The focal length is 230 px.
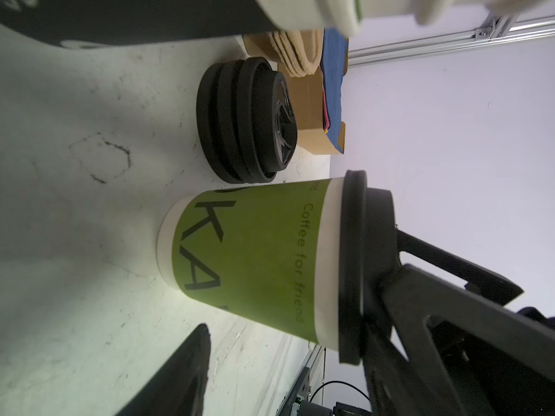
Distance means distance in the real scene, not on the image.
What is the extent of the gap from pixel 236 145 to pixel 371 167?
595mm

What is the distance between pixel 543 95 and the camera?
518mm

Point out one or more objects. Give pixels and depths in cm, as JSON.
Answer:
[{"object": "upright green paper cup", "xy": [251, 259], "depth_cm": 10.5}]

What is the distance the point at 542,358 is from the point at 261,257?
0.10m

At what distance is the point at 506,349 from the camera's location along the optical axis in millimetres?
67

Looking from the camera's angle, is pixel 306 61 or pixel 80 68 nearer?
pixel 80 68

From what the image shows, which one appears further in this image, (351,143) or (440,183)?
(351,143)

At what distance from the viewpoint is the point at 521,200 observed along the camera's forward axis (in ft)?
1.74

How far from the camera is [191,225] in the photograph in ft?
0.41

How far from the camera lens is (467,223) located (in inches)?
22.55

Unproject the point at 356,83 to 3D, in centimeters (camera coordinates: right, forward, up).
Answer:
(24.1, 69.1, 35.3)

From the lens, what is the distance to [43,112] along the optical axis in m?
0.09

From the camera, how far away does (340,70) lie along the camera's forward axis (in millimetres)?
401

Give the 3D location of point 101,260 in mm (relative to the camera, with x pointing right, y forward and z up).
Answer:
(-80, 112, -22)

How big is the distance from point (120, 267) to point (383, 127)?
27.77 inches

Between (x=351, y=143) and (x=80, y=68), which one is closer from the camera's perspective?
(x=80, y=68)

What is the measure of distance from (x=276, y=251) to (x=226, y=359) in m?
0.16

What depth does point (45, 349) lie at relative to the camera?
95 mm
